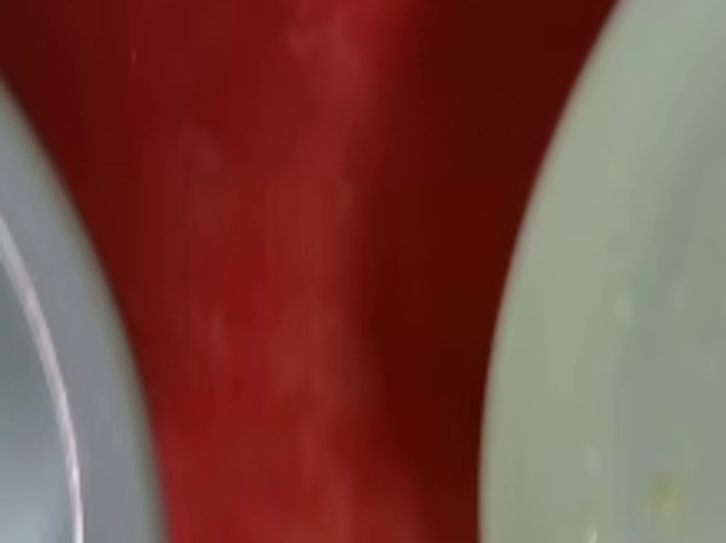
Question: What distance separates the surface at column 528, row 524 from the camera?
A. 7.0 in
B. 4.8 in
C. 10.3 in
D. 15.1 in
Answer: B. 4.8 in

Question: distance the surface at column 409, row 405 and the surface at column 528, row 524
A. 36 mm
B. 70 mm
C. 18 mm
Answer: C. 18 mm

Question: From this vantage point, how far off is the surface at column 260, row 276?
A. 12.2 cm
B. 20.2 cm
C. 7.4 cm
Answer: A. 12.2 cm

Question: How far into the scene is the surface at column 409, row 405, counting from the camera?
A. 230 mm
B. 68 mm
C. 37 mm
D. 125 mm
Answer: D. 125 mm

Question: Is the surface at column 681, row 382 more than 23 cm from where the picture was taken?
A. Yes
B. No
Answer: B. No

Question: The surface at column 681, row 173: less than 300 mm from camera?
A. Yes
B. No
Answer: A. Yes

